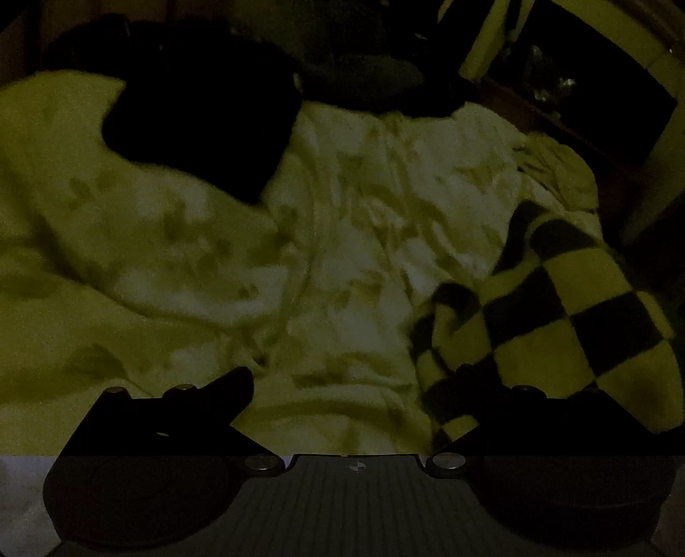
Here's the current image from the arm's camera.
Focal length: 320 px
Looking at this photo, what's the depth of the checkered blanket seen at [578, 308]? about 6.5 inches
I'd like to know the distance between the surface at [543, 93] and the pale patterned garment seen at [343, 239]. about 67.1 inches
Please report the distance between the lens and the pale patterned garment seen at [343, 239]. about 14.2 inches
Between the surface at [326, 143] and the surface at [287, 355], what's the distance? about 11.8 inches
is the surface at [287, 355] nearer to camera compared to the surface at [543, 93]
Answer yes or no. yes
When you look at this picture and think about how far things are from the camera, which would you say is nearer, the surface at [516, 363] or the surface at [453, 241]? the surface at [516, 363]
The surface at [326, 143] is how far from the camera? about 15.7 inches
